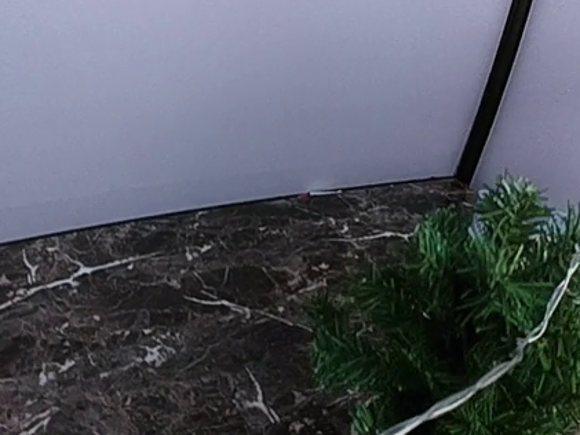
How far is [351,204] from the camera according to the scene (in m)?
0.781

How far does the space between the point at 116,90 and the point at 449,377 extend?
0.521 m

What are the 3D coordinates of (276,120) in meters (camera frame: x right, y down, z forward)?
(-0.021, -0.149, 0.718)

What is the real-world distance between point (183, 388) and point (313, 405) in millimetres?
127

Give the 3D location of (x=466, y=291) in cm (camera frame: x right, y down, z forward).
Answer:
(8.5, 3.4, 21.5)

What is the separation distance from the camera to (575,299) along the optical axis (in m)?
0.200

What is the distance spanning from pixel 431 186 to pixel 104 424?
2.406 ft

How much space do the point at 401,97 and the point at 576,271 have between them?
0.662 metres

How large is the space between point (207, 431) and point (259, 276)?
0.773ft

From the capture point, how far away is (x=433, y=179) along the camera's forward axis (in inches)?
37.32

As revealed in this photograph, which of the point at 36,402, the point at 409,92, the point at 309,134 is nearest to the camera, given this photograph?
the point at 36,402

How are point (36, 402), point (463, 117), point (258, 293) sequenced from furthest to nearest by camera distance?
point (463, 117) → point (258, 293) → point (36, 402)

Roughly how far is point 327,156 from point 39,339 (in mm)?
546

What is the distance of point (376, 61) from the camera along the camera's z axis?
2.458 feet

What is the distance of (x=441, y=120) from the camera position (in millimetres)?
905

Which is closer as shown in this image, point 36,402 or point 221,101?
point 36,402

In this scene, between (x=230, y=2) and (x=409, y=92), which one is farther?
(x=409, y=92)

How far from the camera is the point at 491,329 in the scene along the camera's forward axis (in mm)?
206

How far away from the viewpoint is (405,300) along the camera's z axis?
0.247 meters

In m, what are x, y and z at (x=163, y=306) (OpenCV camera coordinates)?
(-0.144, 0.099, 0.515)

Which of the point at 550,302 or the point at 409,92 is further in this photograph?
the point at 409,92

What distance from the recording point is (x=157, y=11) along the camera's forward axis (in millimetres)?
538

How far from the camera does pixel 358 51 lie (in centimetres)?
72.2
